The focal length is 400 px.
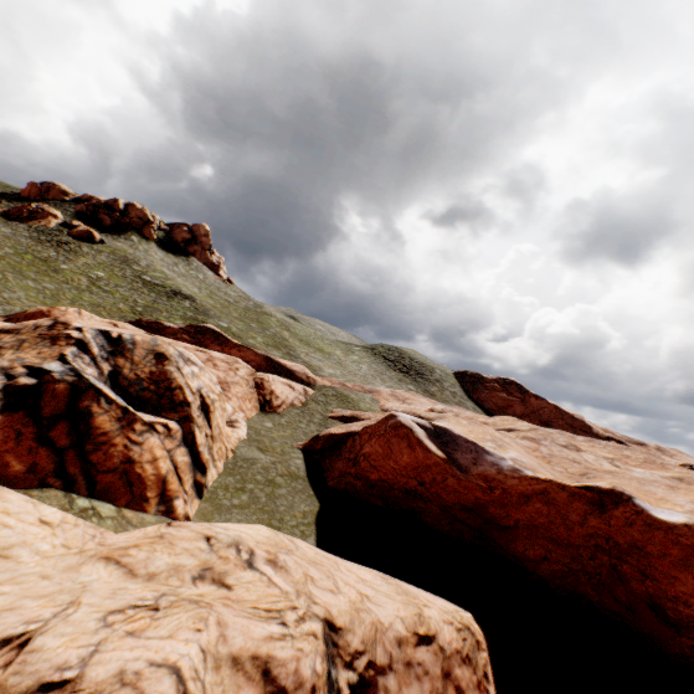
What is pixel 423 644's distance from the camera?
476 inches

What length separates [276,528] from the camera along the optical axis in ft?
59.5

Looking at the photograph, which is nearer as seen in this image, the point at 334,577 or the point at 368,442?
the point at 334,577

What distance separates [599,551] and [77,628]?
20.8m

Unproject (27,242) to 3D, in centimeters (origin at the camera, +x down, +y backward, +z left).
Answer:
(-1164, -4611, 3575)

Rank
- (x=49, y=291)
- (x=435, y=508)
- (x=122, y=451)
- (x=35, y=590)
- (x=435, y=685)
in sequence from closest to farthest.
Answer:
1. (x=35, y=590)
2. (x=435, y=685)
3. (x=122, y=451)
4. (x=435, y=508)
5. (x=49, y=291)

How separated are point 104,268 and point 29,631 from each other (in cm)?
4898

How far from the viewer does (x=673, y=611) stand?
17.0m

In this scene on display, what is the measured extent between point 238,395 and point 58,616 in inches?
818

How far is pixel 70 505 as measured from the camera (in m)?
13.4

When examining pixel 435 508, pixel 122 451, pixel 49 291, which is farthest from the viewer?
pixel 49 291

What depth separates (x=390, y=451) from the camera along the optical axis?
21622 mm

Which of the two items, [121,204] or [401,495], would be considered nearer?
[401,495]

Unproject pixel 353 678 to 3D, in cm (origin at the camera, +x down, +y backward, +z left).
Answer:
(845, -1005, -18)

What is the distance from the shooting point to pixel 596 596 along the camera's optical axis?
1914 cm

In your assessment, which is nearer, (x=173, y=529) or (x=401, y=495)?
(x=173, y=529)

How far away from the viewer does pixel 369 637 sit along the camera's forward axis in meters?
11.1

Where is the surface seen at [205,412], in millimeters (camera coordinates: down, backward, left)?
(3447, -20863, 7293)

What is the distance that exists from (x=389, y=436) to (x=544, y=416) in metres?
49.5

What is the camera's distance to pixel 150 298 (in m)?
46.2

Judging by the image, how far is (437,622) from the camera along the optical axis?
13032mm

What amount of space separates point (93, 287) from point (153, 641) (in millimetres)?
42804

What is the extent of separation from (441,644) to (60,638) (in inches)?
415
